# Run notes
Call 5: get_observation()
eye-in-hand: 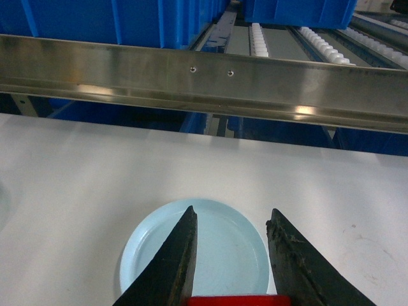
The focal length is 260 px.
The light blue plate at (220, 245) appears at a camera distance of 345 millimeters.
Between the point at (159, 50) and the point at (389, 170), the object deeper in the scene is the point at (389, 170).
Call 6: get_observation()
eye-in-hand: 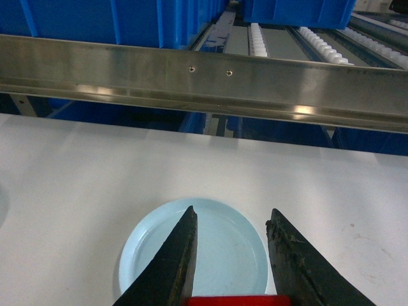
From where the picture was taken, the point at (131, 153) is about 468 millimeters away.
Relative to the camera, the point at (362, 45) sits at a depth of 666 millimeters.
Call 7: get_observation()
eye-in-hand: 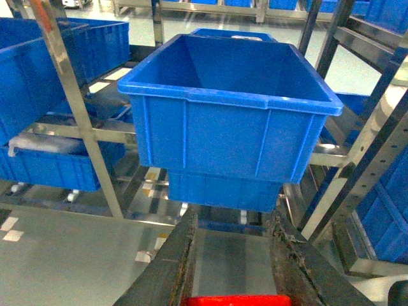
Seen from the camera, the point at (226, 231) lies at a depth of 899 millimeters.
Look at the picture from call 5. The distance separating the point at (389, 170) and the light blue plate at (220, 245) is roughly 355 millimeters.
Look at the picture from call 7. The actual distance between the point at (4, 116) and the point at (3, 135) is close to 41 millimeters.
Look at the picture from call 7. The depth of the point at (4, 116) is 519 millimeters.
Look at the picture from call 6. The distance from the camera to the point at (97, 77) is 409 millimeters.
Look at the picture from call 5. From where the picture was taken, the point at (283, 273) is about 81 millimeters away.
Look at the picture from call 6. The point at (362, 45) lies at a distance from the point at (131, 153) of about 653 millimeters.
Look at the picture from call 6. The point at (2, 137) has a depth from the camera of 485 millimeters.
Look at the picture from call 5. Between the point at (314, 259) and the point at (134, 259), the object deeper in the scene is the point at (134, 259).
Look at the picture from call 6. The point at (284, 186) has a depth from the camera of 429 millimeters.
